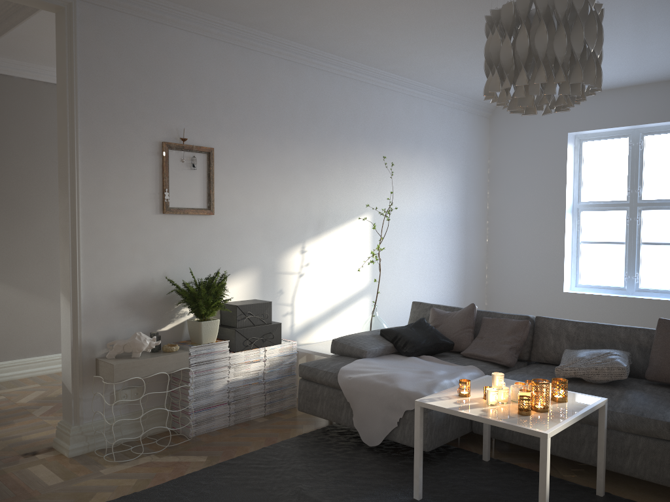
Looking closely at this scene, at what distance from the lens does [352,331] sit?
17.1 ft

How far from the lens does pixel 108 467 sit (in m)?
3.27

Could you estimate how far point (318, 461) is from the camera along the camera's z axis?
11.0 ft

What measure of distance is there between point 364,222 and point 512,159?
93.5 inches

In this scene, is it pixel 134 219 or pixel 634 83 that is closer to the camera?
pixel 134 219

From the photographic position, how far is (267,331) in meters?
4.17

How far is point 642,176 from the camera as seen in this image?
5.93 meters

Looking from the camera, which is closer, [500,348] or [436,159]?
[500,348]

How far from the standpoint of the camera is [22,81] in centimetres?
512

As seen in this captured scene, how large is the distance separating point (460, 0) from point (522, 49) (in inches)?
86.7

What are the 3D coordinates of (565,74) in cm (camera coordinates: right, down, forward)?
(68, -55, 170)

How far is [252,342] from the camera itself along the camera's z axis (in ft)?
13.4

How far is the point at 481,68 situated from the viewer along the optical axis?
5.16m

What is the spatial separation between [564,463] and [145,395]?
2.61 metres

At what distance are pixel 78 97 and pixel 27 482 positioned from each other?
215cm

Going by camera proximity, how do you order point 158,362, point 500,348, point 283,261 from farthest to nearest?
point 283,261 > point 500,348 > point 158,362

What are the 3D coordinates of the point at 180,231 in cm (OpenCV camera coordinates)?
(-104, -20, 391)

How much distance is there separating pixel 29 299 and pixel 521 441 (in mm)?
4330

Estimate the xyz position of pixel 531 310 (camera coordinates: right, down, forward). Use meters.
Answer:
(2.22, 0.57, 6.55)

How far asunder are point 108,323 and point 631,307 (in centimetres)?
492

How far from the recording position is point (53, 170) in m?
5.34

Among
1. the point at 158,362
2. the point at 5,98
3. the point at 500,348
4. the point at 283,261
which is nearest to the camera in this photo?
the point at 158,362

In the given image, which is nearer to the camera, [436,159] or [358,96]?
[358,96]
